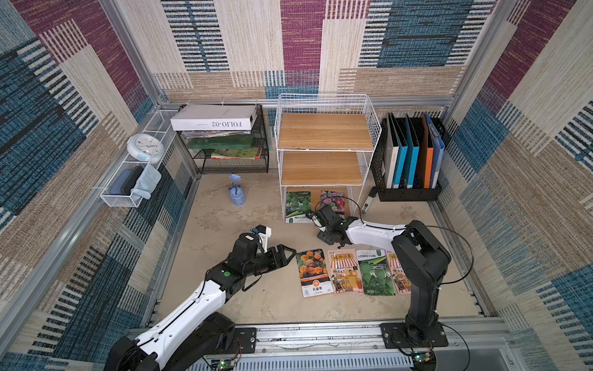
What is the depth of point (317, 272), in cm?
89.2
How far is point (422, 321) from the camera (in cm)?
62.7
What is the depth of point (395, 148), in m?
0.880
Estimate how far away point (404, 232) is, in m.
0.548
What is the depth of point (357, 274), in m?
0.883
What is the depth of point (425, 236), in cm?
53.0
